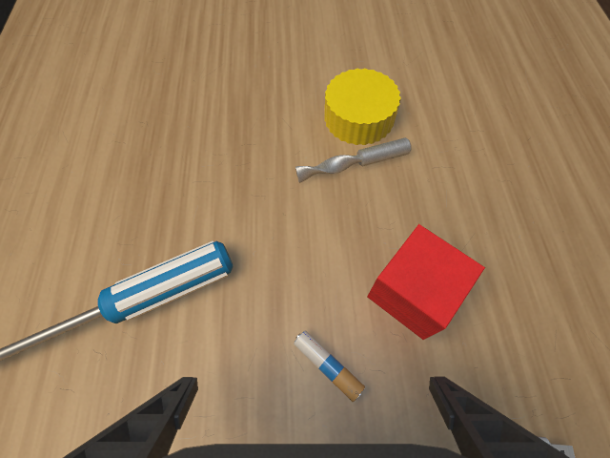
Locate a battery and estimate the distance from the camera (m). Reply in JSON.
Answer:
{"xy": [329, 365], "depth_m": 0.189}

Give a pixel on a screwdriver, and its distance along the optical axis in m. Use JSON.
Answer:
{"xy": [143, 292], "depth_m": 0.198}

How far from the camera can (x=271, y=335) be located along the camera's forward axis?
0.207 meters

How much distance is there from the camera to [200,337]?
208mm

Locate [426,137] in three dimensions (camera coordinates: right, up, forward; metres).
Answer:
(0.093, 0.069, 0.267)

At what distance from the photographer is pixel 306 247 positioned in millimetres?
231

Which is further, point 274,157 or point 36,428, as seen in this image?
point 274,157

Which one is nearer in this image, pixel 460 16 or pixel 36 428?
pixel 36 428

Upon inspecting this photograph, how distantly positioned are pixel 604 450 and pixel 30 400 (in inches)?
12.08

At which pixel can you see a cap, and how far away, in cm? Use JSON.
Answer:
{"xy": [361, 106], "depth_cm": 25.1}

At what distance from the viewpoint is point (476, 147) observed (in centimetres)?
26.2

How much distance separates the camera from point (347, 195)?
247 mm

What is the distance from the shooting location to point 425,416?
18.7cm

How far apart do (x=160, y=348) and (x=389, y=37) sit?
31.1 cm

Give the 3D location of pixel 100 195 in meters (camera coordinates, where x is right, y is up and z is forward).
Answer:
(-0.147, 0.024, 0.252)

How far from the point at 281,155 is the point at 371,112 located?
72mm

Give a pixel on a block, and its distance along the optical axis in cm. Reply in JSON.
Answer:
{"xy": [425, 282], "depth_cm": 17.8}

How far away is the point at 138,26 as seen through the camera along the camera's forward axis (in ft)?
1.087

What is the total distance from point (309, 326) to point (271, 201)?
90mm

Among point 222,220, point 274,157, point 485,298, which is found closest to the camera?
point 485,298

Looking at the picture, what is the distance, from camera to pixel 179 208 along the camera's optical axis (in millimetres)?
246
